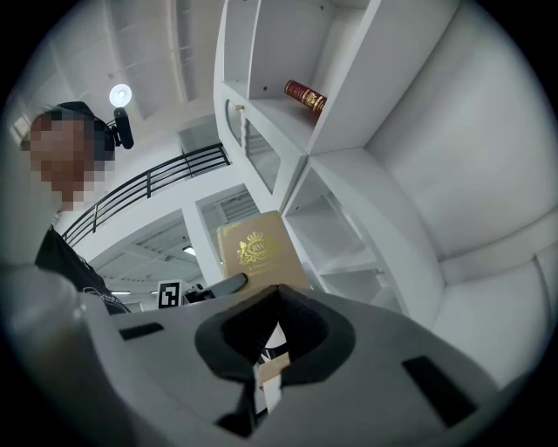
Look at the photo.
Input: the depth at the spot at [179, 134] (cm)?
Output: It's 248.9 cm away.
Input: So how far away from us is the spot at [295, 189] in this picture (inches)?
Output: It's about 14.0 in away.
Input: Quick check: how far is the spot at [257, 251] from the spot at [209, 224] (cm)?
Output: Straight line: 264.5 cm.
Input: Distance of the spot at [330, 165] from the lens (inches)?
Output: Roughly 9.9 in from the viewpoint.
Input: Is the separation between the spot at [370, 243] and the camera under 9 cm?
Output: No.
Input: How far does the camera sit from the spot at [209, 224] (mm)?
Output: It's about 2529 mm away.
